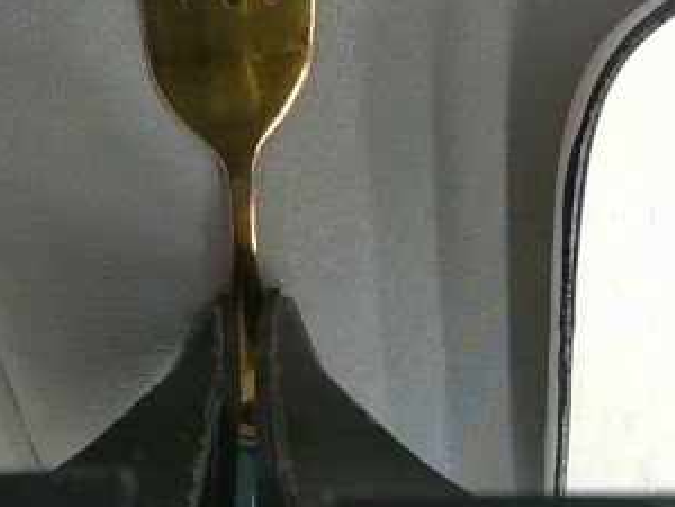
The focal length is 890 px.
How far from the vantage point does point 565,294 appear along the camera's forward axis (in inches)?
5.20

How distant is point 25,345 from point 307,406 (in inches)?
2.49

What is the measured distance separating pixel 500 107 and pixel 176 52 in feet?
0.179

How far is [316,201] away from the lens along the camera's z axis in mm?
142

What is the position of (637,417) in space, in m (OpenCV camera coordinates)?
(0.059, 0.032, 0.181)

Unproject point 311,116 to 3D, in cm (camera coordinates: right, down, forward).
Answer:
(-0.4, -2.1, 13.4)

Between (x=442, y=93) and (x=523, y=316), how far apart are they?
51mm

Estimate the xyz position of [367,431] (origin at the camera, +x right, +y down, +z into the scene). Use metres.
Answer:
(0.003, 0.018, 0.091)

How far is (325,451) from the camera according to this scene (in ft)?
0.279

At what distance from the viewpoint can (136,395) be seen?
15.1cm

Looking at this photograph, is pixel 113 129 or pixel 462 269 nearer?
pixel 113 129

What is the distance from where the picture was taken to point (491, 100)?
0.471 ft

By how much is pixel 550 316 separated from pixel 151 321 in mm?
76

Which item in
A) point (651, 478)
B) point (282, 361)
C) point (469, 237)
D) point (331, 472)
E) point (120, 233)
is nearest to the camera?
point (331, 472)

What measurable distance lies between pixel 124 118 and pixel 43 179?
15 mm

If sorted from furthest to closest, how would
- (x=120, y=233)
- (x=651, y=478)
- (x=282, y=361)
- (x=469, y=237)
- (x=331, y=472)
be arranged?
(x=651, y=478)
(x=469, y=237)
(x=120, y=233)
(x=282, y=361)
(x=331, y=472)

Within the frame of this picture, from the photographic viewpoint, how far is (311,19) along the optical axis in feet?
0.407

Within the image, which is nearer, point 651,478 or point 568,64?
point 568,64

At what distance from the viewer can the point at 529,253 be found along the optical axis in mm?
163

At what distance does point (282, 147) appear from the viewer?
0.135m

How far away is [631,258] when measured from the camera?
15.8cm

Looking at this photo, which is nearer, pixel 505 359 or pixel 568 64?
pixel 568 64

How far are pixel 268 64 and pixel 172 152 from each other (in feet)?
0.065
